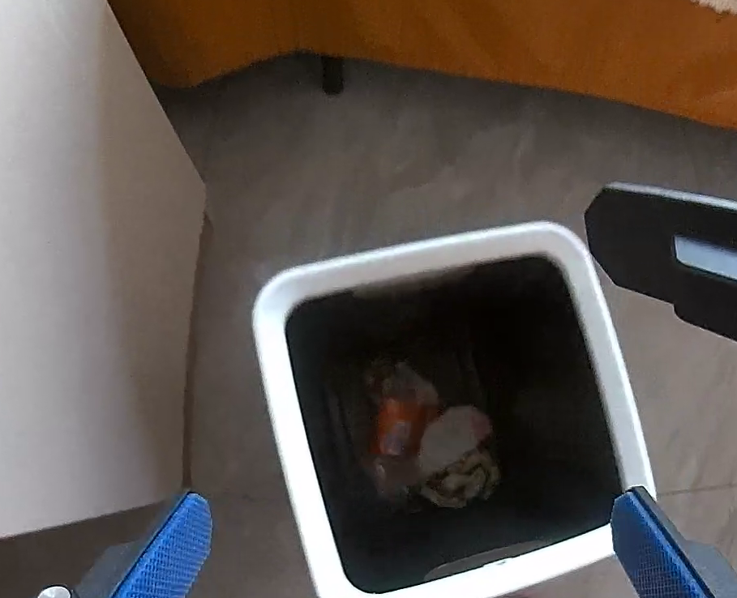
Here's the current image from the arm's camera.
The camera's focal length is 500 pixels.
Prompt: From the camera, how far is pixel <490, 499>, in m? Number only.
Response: 0.48

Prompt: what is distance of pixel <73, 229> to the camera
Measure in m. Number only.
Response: 0.27

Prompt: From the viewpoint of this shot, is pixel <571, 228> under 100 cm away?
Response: Yes.

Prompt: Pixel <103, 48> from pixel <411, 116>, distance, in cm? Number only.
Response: 47

